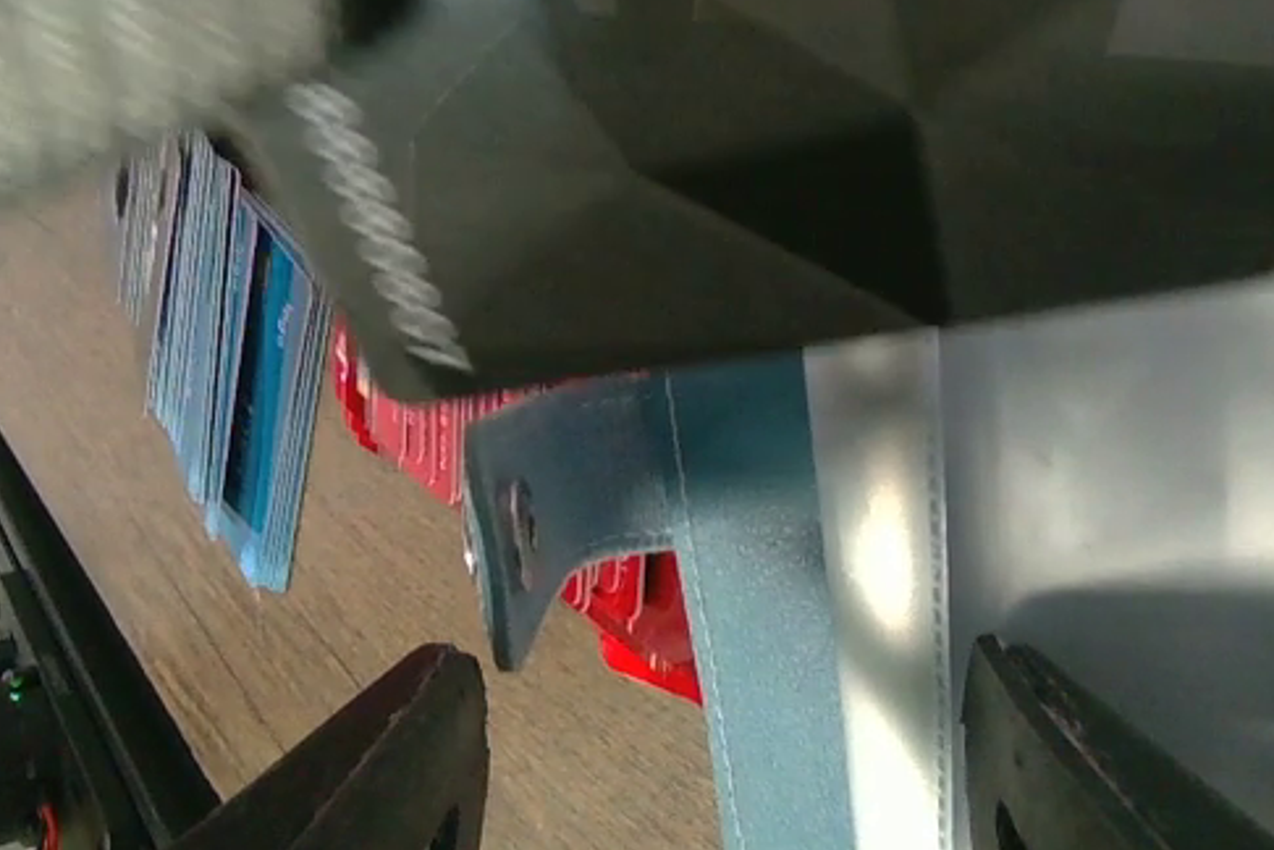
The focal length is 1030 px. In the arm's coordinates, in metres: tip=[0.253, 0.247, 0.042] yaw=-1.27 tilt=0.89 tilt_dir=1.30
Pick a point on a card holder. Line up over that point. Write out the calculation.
Card holder: pixel (766, 573)
Spot straight below the gripper: (842, 664)
Offset right in the image ≈ -0.010 m
Offset up in the image ≈ 0.008 m
Image right, in the arm's axes = (cos(yaw), sin(yaw)) = (cos(-1.27), sin(-1.27)) = (0.296, -0.955)
Image up, in the arm's axes = (-sin(yaw), cos(yaw)) = (0.955, 0.296)
Move = offset right × image right + offset up × image up = -0.010 × (0.296, -0.955) + 0.008 × (0.955, 0.296) = (0.005, 0.012) m
New position = tip + move = (0.253, 0.247) + (0.005, 0.012) = (0.258, 0.259) m
Distance to move = √(0.005² + 0.012²) = 0.013 m
Lined up before moving (within 0.02 m)? 0.013 < 0.02, so yes
